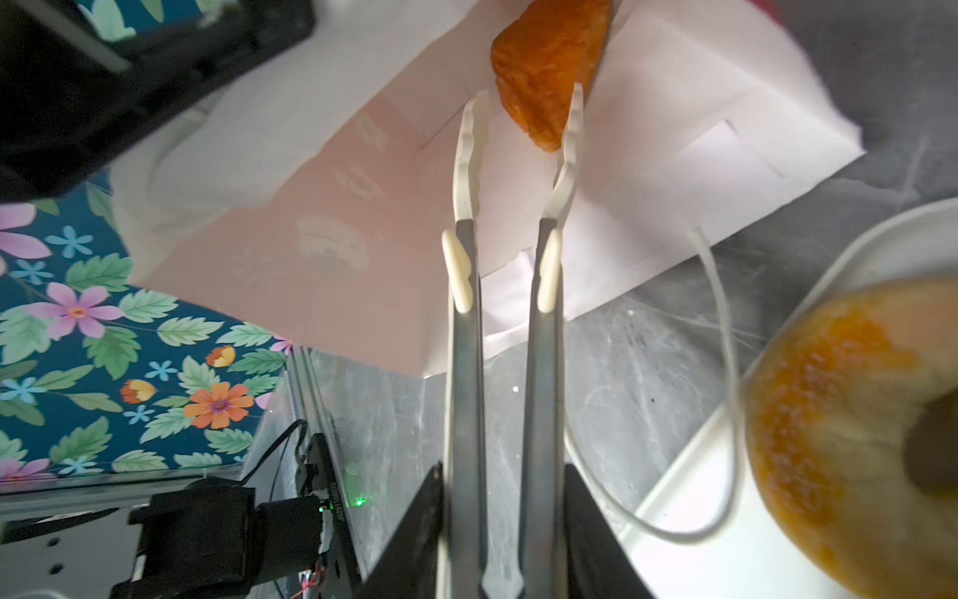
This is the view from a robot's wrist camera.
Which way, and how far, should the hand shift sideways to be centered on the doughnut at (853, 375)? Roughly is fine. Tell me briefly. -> For the doughnut at (853, 375): 108 millimetres right.
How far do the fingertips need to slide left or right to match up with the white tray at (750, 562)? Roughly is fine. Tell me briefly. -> Roughly 100 millimetres right for the white tray at (750, 562).
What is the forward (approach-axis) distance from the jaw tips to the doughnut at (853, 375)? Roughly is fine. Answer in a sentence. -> It's 17 millimetres.
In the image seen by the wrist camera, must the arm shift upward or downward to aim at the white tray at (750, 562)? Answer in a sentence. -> That's a move down.
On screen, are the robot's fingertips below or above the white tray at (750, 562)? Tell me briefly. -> In the image, the robot's fingertips are above the white tray at (750, 562).
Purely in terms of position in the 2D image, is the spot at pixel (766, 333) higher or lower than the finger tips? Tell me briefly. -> The spot at pixel (766, 333) is higher in the 2D image.
